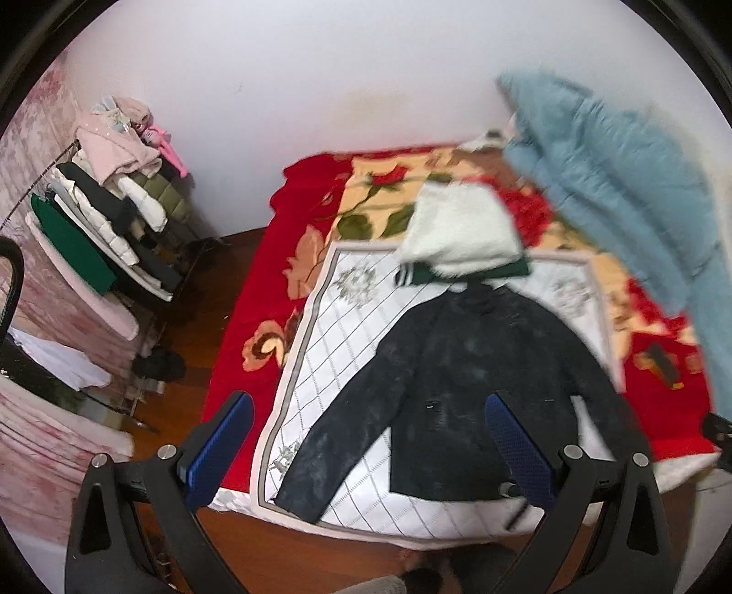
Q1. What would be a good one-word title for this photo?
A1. Laundry

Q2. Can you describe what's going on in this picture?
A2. A black jacket is spread out on a bed with a floral blanket and a white diamond-patterned cover, near a folded white item, with a rack of hanging clothes to the left and gripper jaws in the foreground.

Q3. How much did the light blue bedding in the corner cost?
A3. Can't tell from the photo.

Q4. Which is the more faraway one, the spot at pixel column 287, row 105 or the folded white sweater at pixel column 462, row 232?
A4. the spot at pixel column 287, row 105

